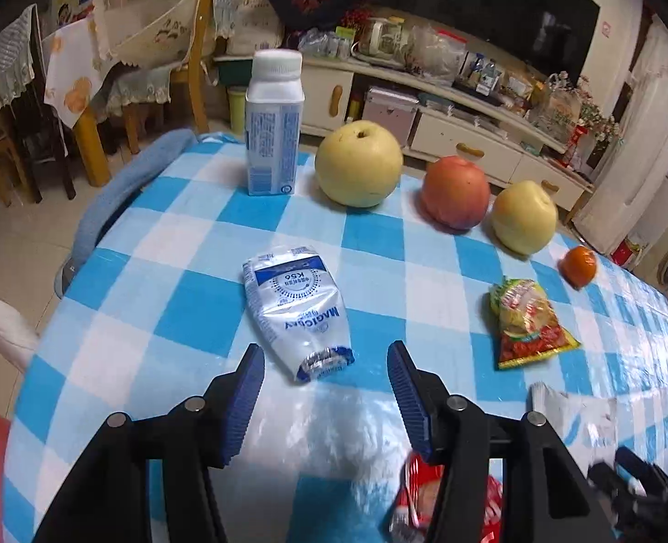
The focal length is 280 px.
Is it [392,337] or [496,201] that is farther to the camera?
[496,201]

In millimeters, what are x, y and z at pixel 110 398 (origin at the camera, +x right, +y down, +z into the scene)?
(-139, 79, 121)

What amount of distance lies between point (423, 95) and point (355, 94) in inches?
12.11

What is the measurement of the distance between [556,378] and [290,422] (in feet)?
0.754

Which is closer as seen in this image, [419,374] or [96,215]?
[419,374]

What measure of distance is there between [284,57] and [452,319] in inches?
9.59

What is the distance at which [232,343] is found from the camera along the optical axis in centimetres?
16.5

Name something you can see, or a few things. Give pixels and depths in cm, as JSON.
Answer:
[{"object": "red wrapper", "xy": [422, 497], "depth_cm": 11.3}, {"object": "crushed white-and-blue milk pouch", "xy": [295, 313], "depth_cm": 16.2}, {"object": "red apple", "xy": [456, 193], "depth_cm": 24.1}, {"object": "capped milk carton", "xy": [275, 129], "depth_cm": 20.7}]

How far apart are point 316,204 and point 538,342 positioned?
0.761 ft

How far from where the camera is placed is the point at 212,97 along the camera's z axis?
1.174 metres

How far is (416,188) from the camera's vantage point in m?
0.314

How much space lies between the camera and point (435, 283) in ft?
0.743

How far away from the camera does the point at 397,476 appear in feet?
0.420

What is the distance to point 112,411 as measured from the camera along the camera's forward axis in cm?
11.7

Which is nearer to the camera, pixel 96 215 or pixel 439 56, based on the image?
pixel 96 215

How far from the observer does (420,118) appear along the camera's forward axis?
105.0 cm

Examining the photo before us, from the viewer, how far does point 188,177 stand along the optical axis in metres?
0.267

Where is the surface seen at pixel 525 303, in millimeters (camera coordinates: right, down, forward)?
(149, 24, 182)
